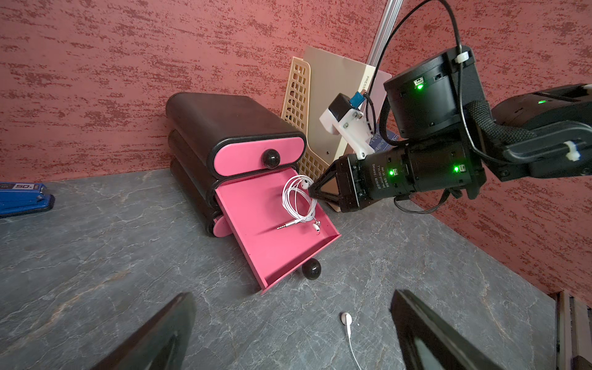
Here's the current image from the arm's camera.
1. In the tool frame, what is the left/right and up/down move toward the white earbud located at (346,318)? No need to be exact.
right: 0.08 meters, then down: 0.22 meters
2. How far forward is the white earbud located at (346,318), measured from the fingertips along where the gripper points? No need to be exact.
0.13 meters
